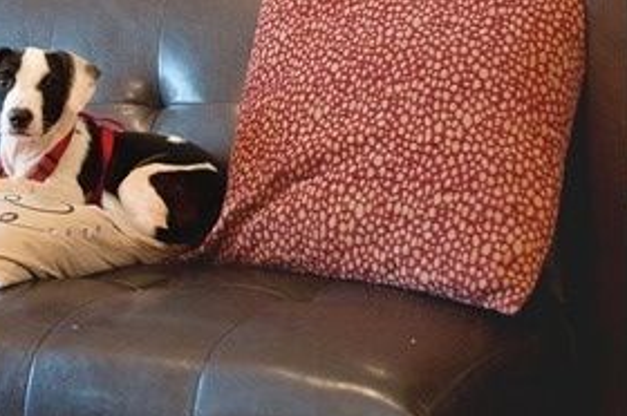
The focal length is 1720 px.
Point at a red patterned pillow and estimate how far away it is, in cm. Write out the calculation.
Location: (406, 126)
Edge pixels: (209, 256), (581, 1)
Apparent size = √((581 - 209)² + (256 - 1)²) = 451 px
Physical size ≈ 57.0 cm
Depth = focal length · physical size / apparent size = 1720 · 57.0 / 451 = 217.4 cm
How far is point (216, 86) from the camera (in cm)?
255.5
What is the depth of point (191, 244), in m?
2.33
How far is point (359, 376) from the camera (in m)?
1.78
